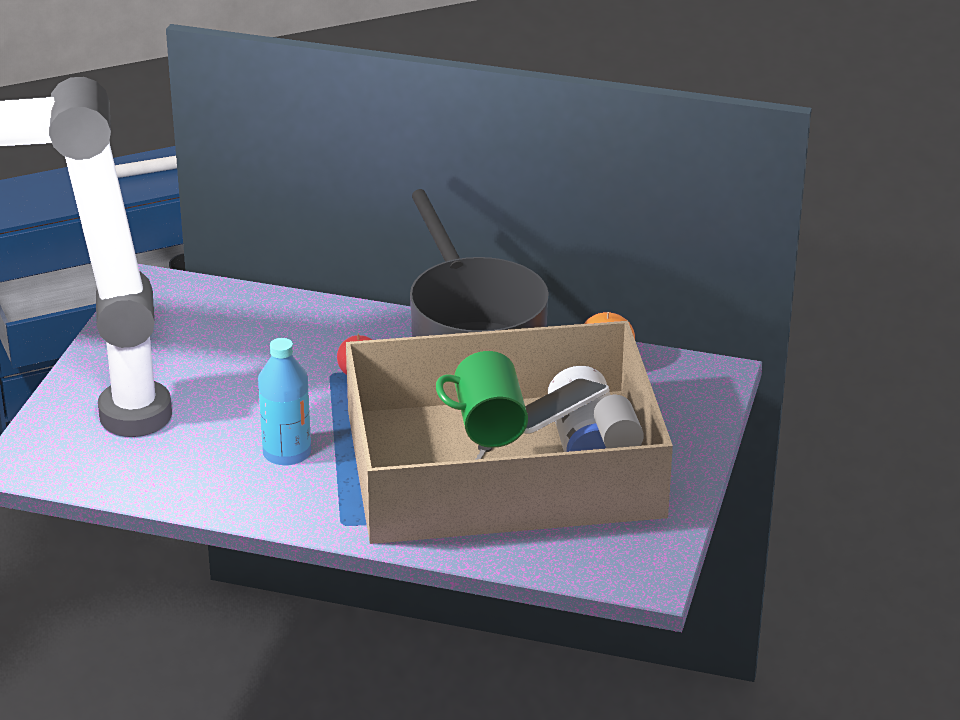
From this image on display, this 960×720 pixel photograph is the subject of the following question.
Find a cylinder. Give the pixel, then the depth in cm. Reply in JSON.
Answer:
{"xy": [618, 422], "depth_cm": 296.2}

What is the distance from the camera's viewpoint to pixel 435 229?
11.116 feet

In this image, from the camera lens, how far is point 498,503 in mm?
2965

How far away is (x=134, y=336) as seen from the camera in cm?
307.9

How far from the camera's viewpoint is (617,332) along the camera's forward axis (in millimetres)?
3199

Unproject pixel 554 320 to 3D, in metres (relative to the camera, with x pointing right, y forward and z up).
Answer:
(0.121, 3.659, 0.064)

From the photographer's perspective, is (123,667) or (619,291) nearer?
(619,291)

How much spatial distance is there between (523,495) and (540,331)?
1.010 ft

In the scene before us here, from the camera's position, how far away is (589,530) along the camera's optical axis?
9.835 ft

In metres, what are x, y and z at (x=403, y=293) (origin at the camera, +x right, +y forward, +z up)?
(-0.126, 3.711, 0.109)

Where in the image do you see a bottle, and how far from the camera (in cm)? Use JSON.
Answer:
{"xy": [284, 406], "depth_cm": 305.7}

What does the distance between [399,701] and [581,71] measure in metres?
2.419

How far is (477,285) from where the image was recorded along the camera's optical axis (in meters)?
3.369

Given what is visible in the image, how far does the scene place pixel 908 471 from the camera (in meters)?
4.473

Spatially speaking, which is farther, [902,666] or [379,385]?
[902,666]

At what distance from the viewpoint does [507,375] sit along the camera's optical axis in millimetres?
3008

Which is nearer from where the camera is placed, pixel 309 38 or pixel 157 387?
pixel 157 387

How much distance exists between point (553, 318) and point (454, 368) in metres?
0.495

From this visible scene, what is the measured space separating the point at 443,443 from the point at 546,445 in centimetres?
14.3
